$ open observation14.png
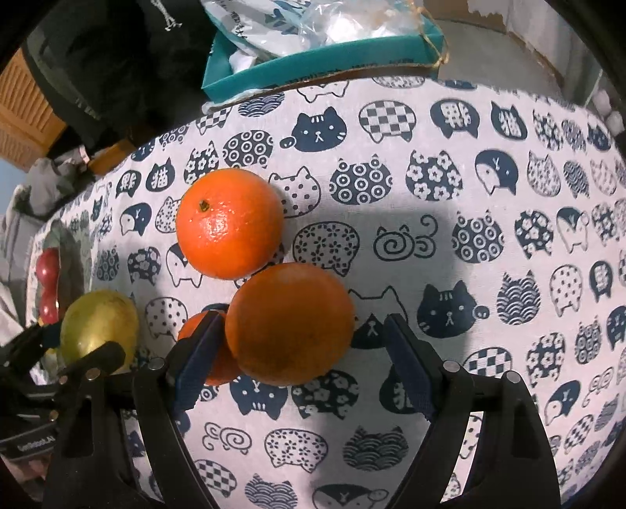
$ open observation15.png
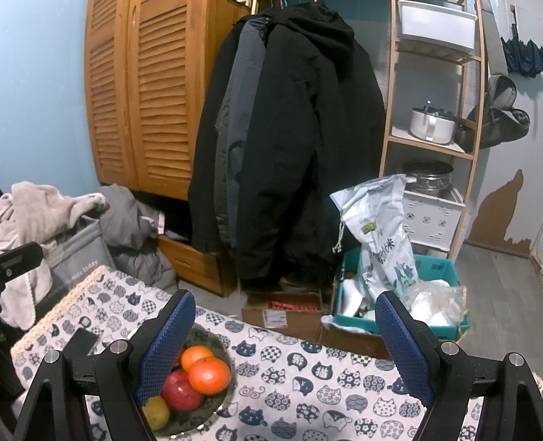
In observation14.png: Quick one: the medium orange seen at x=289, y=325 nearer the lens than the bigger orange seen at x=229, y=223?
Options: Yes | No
Yes
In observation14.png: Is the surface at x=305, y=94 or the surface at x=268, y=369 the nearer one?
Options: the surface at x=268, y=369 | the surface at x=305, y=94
the surface at x=268, y=369
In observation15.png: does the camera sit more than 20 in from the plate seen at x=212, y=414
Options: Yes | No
No
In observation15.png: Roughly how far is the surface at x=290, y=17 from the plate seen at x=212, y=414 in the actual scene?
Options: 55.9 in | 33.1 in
33.1 in
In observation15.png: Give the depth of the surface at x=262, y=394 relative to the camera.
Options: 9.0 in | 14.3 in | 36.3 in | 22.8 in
14.3 in
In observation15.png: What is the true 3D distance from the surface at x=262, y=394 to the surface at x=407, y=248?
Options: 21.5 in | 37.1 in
21.5 in
